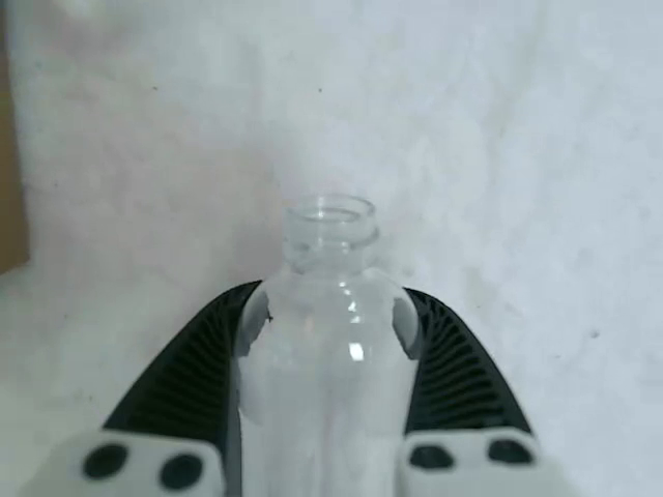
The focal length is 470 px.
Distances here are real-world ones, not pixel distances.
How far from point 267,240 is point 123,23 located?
0.239 ft

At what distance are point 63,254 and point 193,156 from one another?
49 mm

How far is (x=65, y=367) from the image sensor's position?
147 mm

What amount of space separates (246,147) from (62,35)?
5.8 cm

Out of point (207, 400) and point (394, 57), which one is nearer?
point (207, 400)

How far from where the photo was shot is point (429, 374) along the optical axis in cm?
10.1

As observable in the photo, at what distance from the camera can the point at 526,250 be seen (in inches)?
5.91

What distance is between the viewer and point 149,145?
0.137m

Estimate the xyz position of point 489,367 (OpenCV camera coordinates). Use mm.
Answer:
(32, 26, 101)

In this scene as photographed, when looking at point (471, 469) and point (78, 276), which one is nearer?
point (471, 469)

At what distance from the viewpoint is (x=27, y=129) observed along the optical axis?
5.30 inches

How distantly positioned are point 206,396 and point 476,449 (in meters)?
0.052

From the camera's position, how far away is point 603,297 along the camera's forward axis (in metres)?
0.154

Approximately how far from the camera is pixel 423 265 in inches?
5.80

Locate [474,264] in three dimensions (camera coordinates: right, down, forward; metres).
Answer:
(0.043, 0.005, 0.149)

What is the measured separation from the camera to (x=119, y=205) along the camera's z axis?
0.458 feet

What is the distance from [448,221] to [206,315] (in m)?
0.078

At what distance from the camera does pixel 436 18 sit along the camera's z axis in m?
0.136

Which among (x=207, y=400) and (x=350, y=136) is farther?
(x=350, y=136)

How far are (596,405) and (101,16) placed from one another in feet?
0.645

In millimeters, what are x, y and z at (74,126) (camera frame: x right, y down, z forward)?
(-76, -35, 135)
